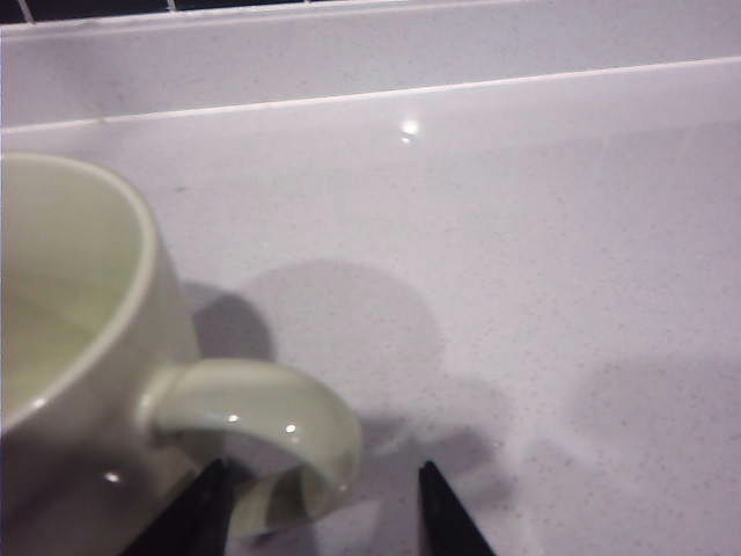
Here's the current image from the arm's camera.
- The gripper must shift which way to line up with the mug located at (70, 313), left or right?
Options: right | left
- left
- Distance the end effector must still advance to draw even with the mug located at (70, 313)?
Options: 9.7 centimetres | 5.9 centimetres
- 5.9 centimetres
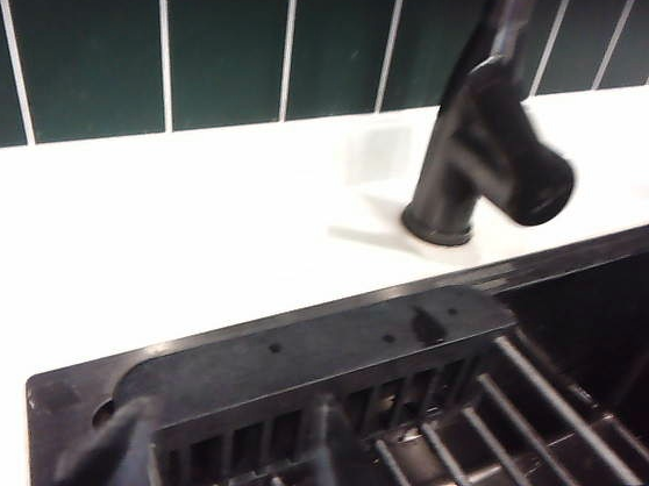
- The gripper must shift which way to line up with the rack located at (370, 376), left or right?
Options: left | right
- right
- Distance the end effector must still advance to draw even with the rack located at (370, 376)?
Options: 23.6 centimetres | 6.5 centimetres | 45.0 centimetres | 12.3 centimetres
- 12.3 centimetres
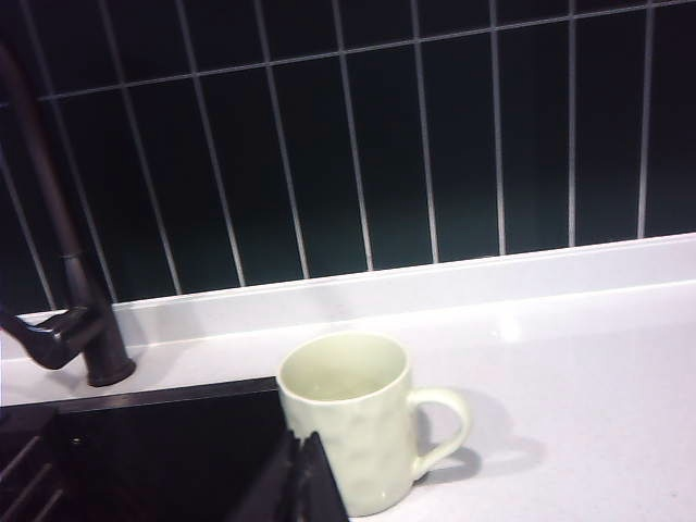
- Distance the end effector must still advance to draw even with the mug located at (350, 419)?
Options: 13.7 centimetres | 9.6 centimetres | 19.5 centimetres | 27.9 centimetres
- 13.7 centimetres
